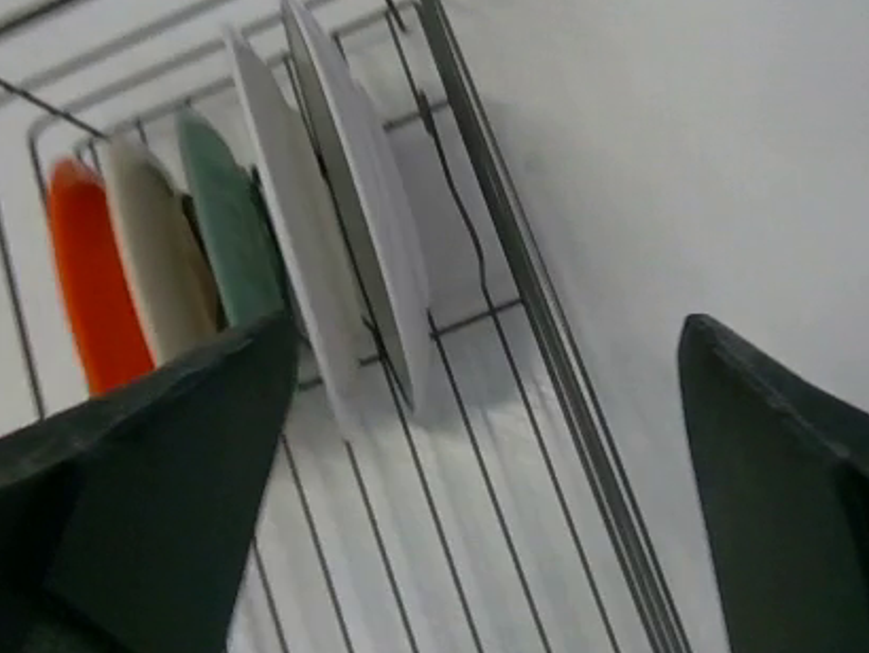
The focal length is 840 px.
(1) Would the hand remain short of the white plate seen at 295,189 following a 6.9 centimetres forward move along its axis? Answer yes or no.
Solution: yes
(2) Give me the side offset to the white plate seen at 295,189, measured from the fingertips.
Solution: 7.3 centimetres to the left
